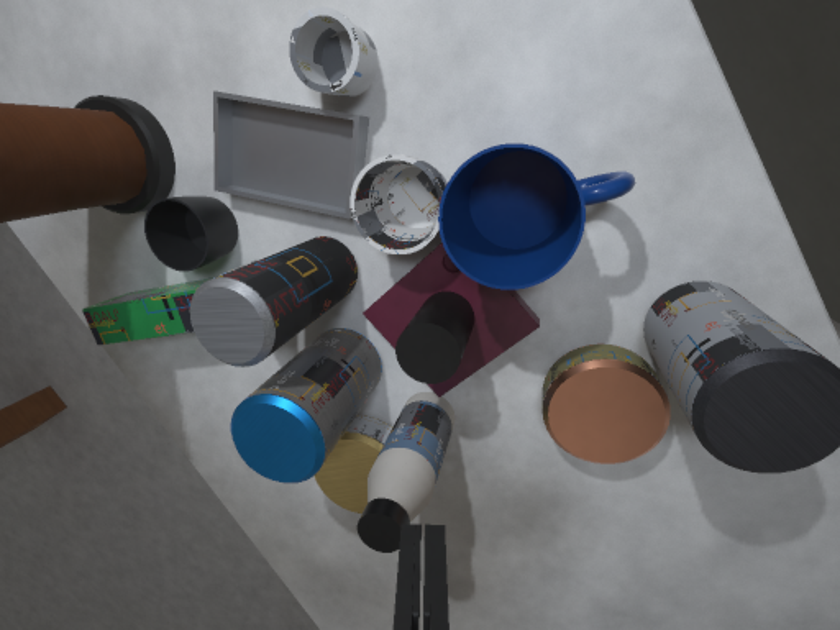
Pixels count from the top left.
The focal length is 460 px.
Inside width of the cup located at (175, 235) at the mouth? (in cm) ~5.3cm
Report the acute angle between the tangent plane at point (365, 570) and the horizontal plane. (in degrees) ~0 deg
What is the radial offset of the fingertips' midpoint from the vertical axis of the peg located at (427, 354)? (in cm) ~3.4cm
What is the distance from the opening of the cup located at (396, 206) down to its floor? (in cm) ~5.3cm
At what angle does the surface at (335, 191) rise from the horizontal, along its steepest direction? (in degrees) ~0 deg
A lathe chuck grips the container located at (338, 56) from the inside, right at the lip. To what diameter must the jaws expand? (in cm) ~3.8cm
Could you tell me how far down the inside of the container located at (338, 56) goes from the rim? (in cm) ~3.6cm
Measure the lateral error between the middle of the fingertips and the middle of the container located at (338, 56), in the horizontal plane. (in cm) ~19.9cm
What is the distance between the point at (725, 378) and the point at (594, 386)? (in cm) ~11.1cm
